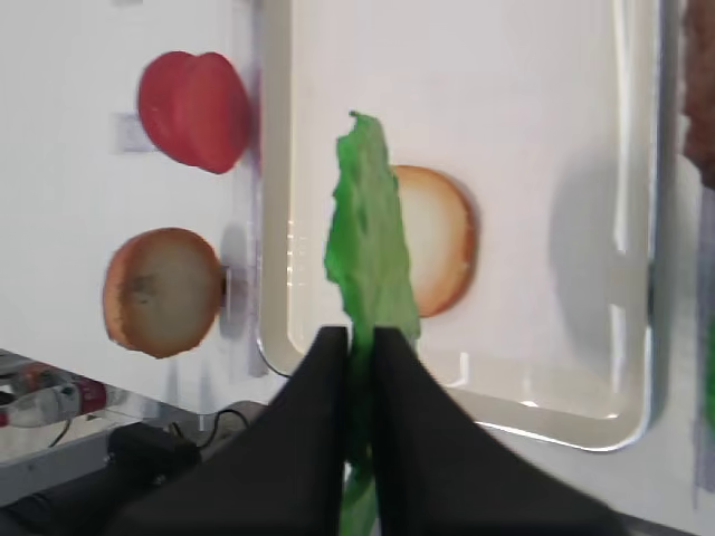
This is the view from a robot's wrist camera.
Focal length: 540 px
Prompt: What's the range from the camera to pixel (121, 29)?
Response: It's roughly 50.2 centimetres from the lens.

Prompt: What's the range from the camera to pixel (329, 475)?
Response: It's roughly 7.0 centimetres from the lens.

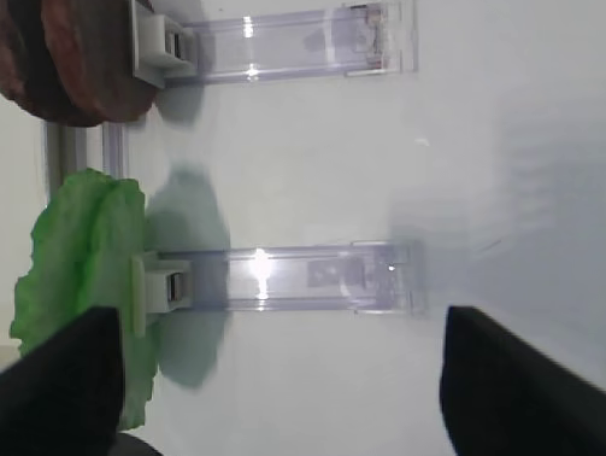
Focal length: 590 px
Prompt: What's the range from the camera to pixel (533, 145)?
Response: It's roughly 29.7 centimetres from the lens.

Prompt: What's the range from the camera to pixel (269, 316)?
Response: It's roughly 32.5 centimetres from the lens.

